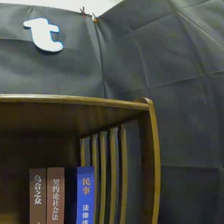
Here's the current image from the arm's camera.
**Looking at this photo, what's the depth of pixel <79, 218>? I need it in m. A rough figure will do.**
About 0.47 m

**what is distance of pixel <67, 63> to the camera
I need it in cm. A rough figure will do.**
About 126 cm

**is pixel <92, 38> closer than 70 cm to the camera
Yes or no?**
No

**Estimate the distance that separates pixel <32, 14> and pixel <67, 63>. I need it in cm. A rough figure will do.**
About 43 cm

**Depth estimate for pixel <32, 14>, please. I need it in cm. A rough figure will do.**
About 132 cm

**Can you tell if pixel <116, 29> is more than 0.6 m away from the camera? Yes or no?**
Yes

